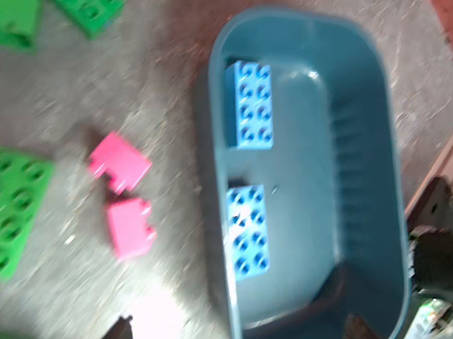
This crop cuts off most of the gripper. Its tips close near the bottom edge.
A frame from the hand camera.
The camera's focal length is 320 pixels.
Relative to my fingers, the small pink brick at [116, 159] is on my left.
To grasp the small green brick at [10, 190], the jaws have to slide left.
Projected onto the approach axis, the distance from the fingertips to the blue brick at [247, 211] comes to 13.7 centimetres.
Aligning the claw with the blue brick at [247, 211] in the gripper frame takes 0.9 centimetres to the right and 5.8 centimetres down.
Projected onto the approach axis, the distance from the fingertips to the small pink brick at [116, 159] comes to 11.1 centimetres.
